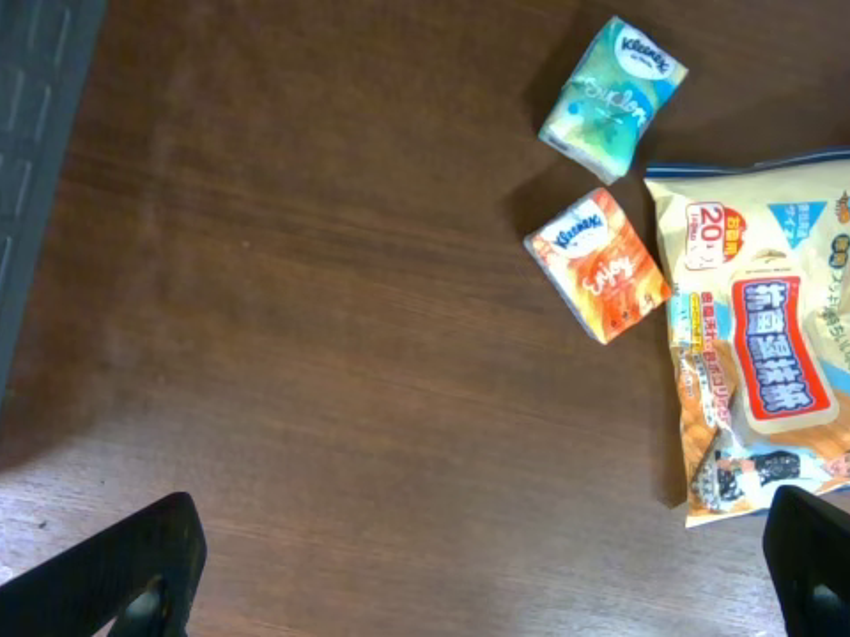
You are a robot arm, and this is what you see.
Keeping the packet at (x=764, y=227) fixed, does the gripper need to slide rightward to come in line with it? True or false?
True.
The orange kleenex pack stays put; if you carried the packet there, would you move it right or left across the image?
Left.
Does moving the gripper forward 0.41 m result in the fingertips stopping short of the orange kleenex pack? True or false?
False.
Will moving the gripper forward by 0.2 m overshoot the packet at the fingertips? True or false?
False.
